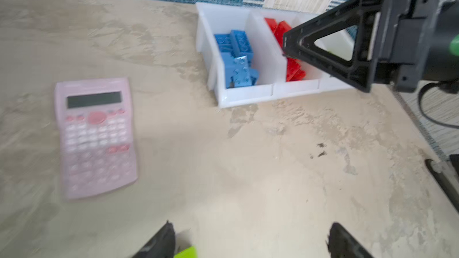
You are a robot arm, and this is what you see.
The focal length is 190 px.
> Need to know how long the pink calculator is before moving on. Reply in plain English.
around 0.153 m
